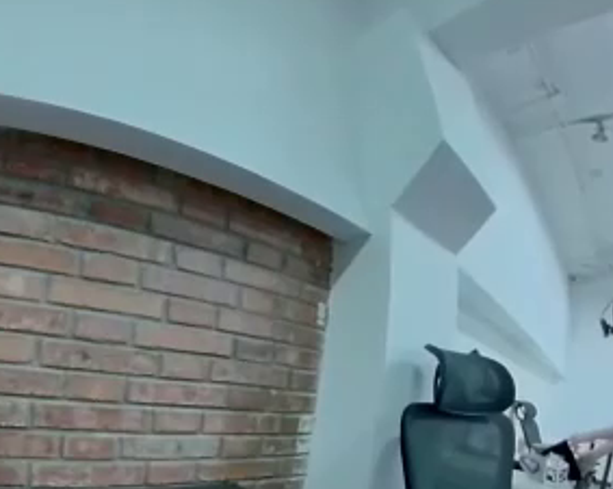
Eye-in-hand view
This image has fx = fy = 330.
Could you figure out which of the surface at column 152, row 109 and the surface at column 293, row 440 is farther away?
Probably the surface at column 293, row 440.
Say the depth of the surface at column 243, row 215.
About 32.1 inches.
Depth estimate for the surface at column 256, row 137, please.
The camera is 28.2 inches from the surface at column 256, row 137.
